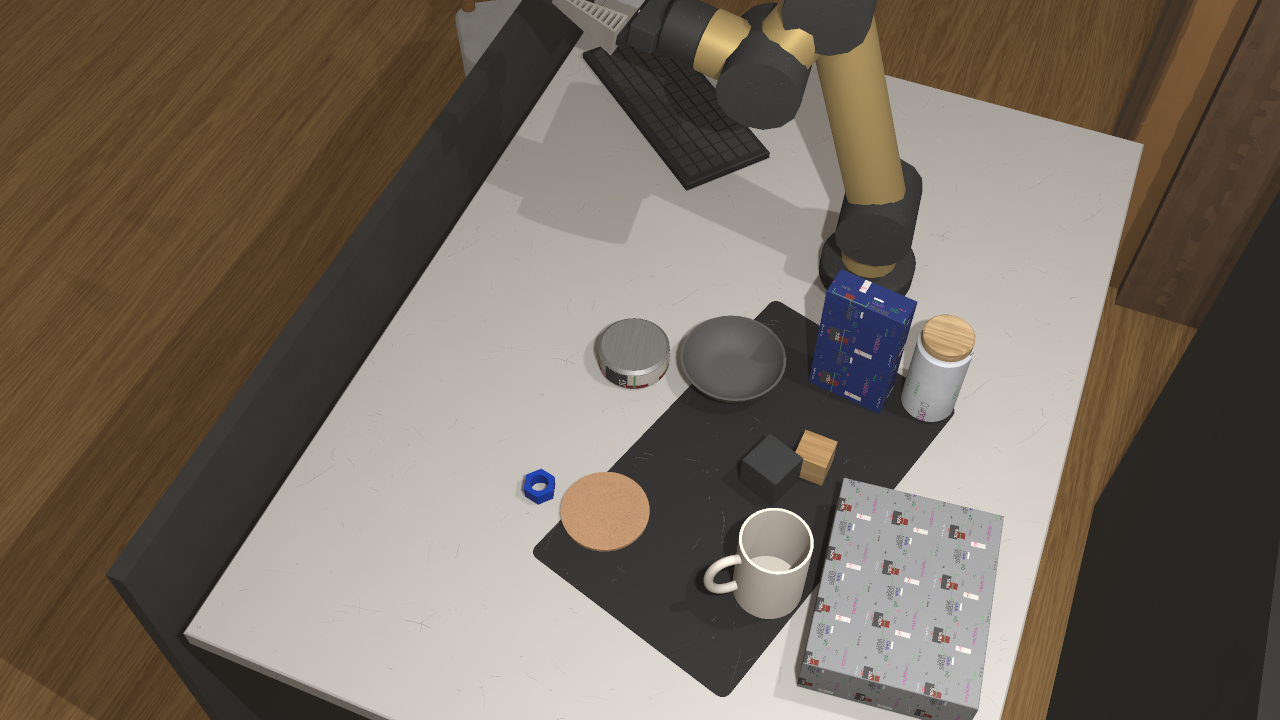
what is distance of the nut near (536,479) to the camera
In m, please. Number only.
1.43
Along the viewing direction, how far away is the spot at pixel (1187,20) (m)? Number only.
2.23
Which would the camera see as farther away: the spot at pixel (744,329) or the box near (904,604)?
spot at pixel (744,329)
I want to know how far the keyboard near (676,114) is from the camera. In m, please. Number only.
1.77
